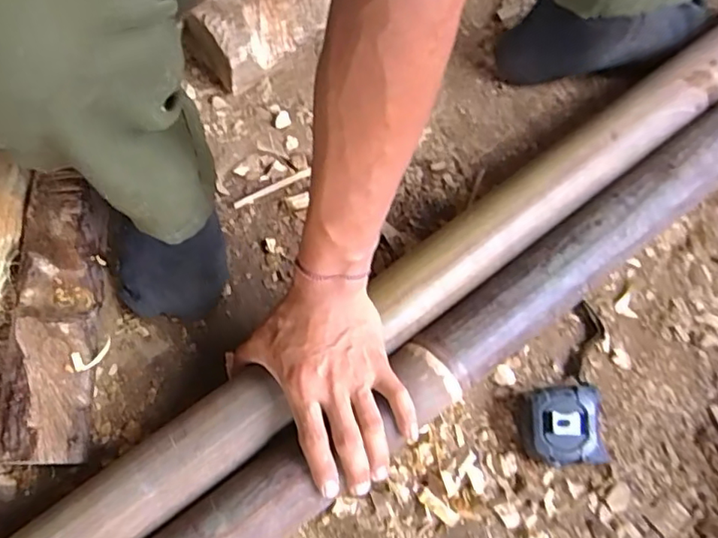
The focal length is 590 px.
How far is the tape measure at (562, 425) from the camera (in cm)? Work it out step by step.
Endpoints: (517, 424), (600, 424)
Real size ≈ 7.2 cm
Apparent size = 600 - 517 = 83 px
Distance = focal length × real size / apparent size = 590 × 7.2 / 83 = 51.2 cm
